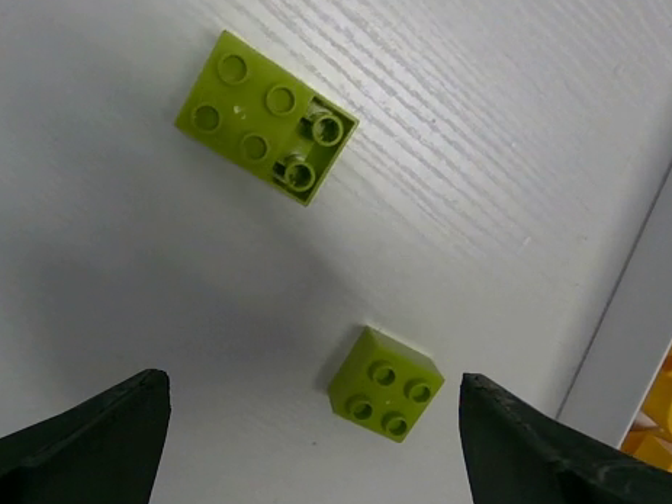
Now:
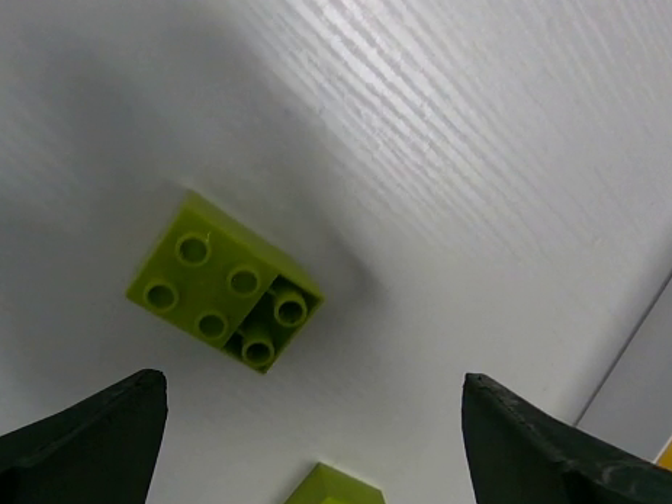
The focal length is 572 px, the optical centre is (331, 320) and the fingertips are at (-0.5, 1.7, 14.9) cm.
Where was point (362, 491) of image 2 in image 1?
[410, 355]
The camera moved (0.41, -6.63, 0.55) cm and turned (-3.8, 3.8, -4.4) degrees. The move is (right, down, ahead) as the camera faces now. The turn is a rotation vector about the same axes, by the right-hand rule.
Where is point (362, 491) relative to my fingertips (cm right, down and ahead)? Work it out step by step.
Match in image 1: (410, 355)
Lens distortion: small
With the camera's turn undone = (410, 355) rotated by (3.8, -3.8, 4.4) degrees = (370, 321)
Shift in y = 321 − 491 = -170 px
Pixels from centre = 321 − 320 = 1 px
Depth = (focal length × move down − pixels from centre × move ahead) / shift = (572 × (-6.63) − 1 × 0.55) / (-170) = (-3792.36 − 0.55) / (-170) = -3792.91 / (-170) = 22.3 cm
Right of the camera = (x − centre x) × depth / focal length = (362 − 331) × 22.3 / 572 = 1.2 cm
Down from the camera = (y − centre y) × depth / focal length = (491 − 320) × 22.3 / 572 = 6.7 cm
Offset = (right, down, depth) − fingertips = (1.2, 6.7, 22.3) − (-0.5, 1.7, 14.9) = (1.7, 5.0, 7.4) cm
If I closed now, would that point be between the fingertips? no
